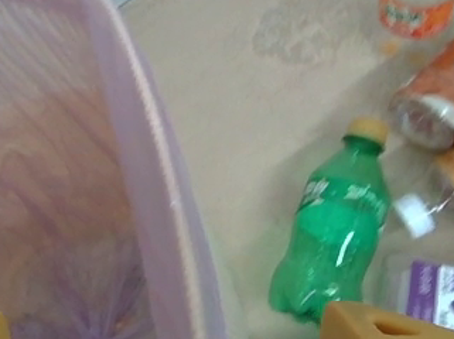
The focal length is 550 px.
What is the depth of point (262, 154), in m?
0.483
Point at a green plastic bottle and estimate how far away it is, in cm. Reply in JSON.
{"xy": [345, 202], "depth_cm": 38.8}
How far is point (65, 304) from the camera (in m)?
0.456
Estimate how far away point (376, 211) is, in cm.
38.8
